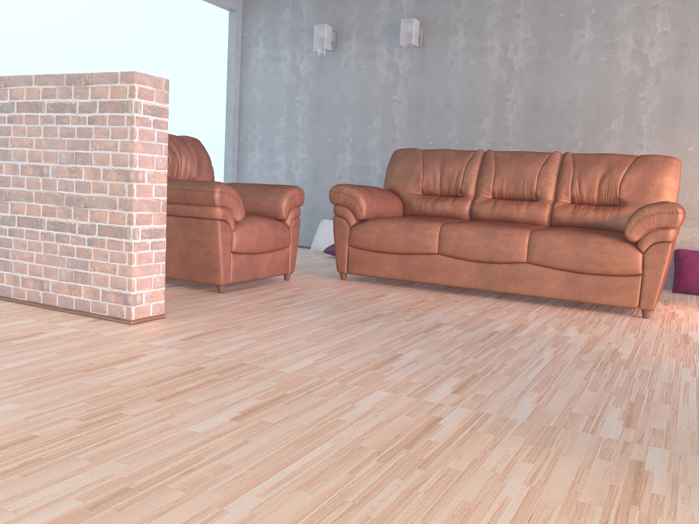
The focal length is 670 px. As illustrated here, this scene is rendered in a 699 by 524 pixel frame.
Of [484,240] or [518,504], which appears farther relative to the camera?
[484,240]

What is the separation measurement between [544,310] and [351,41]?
3597mm

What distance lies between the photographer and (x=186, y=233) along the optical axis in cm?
376

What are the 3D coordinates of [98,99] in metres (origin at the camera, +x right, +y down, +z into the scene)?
(-1.06, -0.69, 2.85)

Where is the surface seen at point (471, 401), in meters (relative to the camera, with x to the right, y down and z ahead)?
(0.38, 0.43, 2.06)

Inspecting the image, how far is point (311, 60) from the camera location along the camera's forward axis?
21.4 ft

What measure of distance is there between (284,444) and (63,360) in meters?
1.03

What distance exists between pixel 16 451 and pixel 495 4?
528cm

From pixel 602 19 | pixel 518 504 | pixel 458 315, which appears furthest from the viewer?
pixel 602 19

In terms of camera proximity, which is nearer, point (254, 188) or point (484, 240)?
point (484, 240)

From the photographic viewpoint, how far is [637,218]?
3.66m

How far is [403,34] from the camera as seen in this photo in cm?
587

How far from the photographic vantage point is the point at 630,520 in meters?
1.34

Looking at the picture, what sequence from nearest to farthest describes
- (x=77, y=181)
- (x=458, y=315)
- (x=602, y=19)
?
(x=77, y=181) → (x=458, y=315) → (x=602, y=19)

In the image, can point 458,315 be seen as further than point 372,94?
No

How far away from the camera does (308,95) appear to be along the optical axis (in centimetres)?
655

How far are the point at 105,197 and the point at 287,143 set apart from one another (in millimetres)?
3966

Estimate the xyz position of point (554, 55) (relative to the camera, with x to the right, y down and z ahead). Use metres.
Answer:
(1.68, -1.69, 5.47)

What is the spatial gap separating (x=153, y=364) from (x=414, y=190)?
308 centimetres

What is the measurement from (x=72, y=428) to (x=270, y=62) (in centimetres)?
561

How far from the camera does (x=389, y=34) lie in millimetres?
6118

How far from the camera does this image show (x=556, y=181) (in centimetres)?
457

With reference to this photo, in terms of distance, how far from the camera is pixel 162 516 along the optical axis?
49.6 inches
